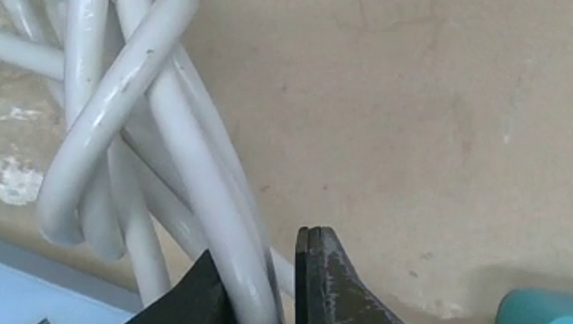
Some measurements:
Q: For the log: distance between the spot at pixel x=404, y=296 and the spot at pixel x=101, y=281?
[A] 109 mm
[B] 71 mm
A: [A]
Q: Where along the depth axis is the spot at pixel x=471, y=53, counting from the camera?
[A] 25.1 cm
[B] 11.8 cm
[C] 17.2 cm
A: [A]
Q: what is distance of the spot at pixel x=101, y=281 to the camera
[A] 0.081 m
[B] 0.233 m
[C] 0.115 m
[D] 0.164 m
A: [B]
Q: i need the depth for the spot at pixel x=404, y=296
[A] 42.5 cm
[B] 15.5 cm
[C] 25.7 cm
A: [C]
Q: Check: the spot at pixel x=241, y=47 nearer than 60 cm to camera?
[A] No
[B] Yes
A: [B]
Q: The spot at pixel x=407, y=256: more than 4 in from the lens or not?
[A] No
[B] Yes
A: [B]
